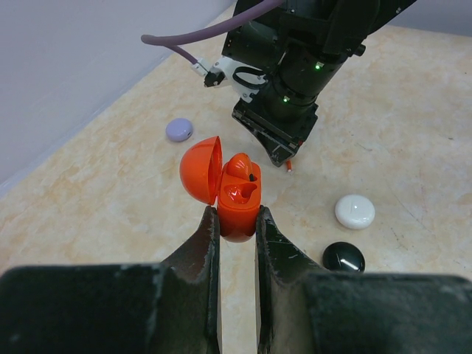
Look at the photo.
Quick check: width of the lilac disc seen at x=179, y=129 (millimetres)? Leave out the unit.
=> 49
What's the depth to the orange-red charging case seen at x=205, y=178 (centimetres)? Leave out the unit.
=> 12.3
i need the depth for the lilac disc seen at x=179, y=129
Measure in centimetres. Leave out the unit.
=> 52.0
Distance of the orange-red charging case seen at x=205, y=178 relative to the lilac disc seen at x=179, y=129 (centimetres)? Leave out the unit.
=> 41.8
